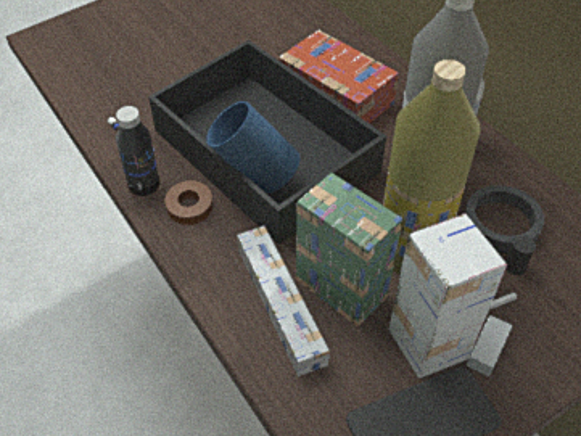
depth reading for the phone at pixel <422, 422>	82 cm
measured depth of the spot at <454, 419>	82 cm
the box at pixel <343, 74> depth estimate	110 cm
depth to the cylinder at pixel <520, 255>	92 cm
